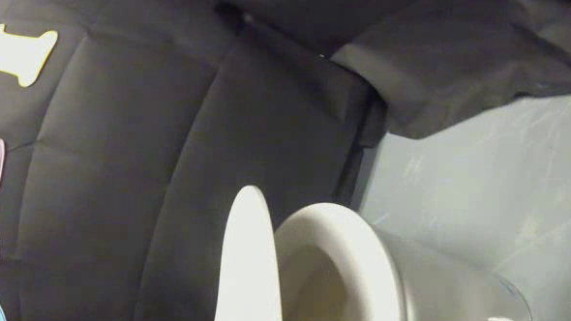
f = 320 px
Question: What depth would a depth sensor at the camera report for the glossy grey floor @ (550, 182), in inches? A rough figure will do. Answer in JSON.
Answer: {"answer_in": 18}

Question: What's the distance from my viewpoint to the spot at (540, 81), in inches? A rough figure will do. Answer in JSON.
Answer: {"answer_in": 19}

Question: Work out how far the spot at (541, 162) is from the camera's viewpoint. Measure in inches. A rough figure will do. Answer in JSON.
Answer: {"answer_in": 19}

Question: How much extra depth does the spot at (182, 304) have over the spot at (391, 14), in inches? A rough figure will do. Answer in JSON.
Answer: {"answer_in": 6}

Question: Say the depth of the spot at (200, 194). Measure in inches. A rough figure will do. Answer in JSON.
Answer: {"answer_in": 29}

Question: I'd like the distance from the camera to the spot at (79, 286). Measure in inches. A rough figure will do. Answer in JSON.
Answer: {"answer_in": 25}

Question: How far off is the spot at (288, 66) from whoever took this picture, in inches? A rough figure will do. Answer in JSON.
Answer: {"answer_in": 31}

